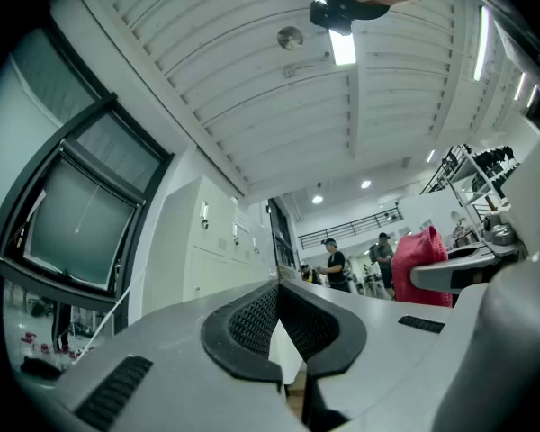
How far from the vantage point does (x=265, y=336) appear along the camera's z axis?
3.24 inches

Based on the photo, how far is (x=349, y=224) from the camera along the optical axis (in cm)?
617.9

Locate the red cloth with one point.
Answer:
[419, 262]

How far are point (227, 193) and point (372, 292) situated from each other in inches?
225.96

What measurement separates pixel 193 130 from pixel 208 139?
23.9cm

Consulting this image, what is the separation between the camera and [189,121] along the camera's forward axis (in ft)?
3.944

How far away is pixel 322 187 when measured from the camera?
566.6cm

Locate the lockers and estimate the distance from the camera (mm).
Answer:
(213,248), 693 mm

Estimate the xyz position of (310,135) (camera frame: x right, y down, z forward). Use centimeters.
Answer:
(55.1, -109.7, 164.2)

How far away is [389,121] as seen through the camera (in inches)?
53.14

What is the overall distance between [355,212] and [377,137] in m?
5.329

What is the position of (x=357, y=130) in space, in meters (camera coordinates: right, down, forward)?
(1.110, -1.084, 1.374)

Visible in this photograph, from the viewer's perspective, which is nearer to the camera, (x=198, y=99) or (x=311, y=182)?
(x=198, y=99)

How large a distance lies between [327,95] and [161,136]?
1895mm

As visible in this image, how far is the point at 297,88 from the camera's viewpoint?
1.124m

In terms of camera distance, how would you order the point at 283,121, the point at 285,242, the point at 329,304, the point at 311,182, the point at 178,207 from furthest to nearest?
the point at 285,242 > the point at 311,182 > the point at 283,121 > the point at 178,207 > the point at 329,304

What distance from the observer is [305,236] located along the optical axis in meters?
6.580

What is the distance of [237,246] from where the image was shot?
91.6 cm
